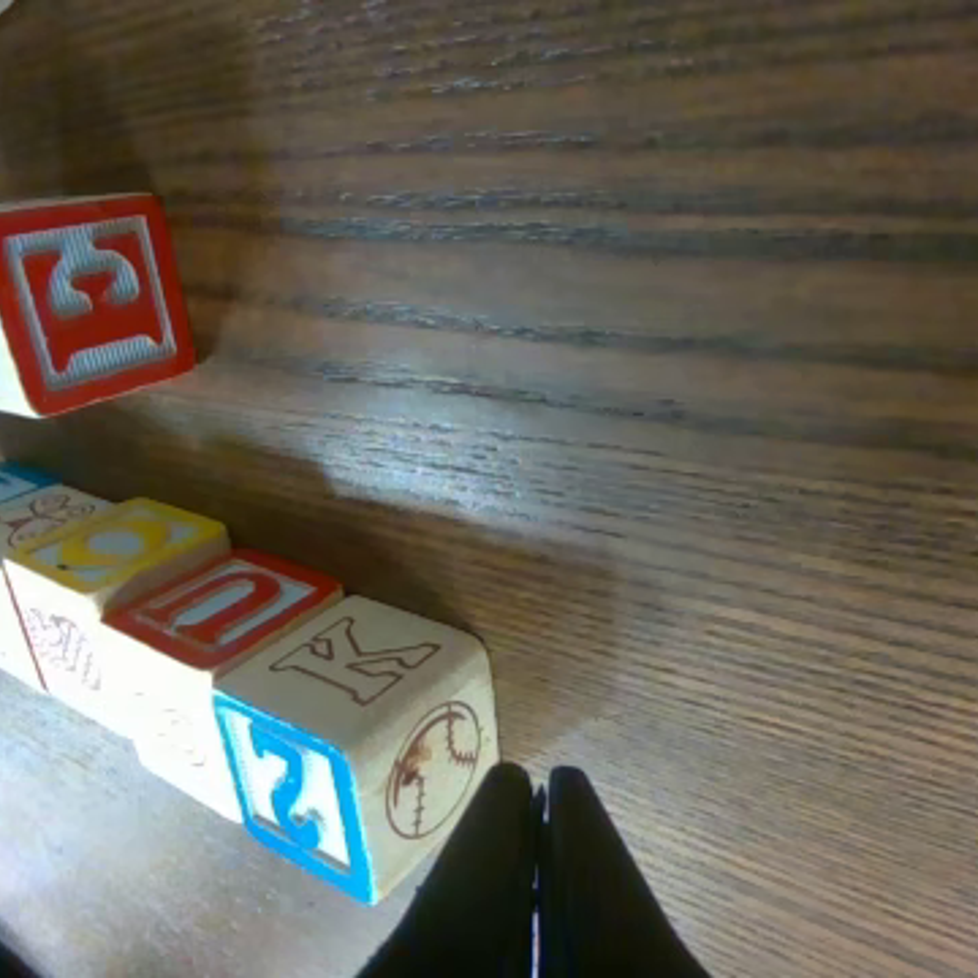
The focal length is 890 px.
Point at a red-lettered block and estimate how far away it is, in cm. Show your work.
Pixel: (36, 275)
Opposite edges: (21, 204), (65, 408)
Size in the image = sqrt((65 - 21)^2 + (408 - 204)^2) = 209 px
Actual size ≈ 3.0 cm
Depth = focal length * actual size / size in the image = 890 * 3.0 / 209 = 12.8 cm
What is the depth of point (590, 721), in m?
0.13
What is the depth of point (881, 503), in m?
0.09
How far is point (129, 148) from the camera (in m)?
0.14
